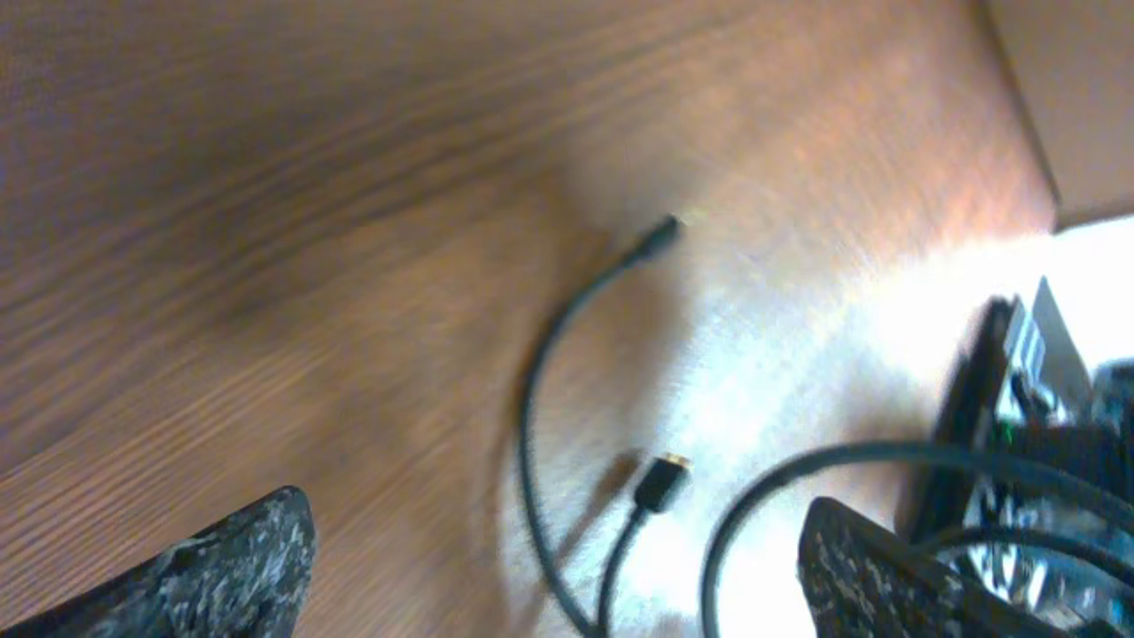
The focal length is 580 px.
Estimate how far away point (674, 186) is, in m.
0.287
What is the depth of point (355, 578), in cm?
17.0
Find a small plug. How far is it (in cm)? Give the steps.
Position in the image: (663, 481)
Opposite edges: (645, 509), (679, 456)
Apparent span = sqrt((679 - 645)^2 + (509 - 456)^2) = 63 px
Physical span ≈ 2.8 cm
Distance from the camera = focal length * physical span / apparent span = 580 * 2.8 / 63 = 25.8 cm
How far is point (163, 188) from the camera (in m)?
0.158
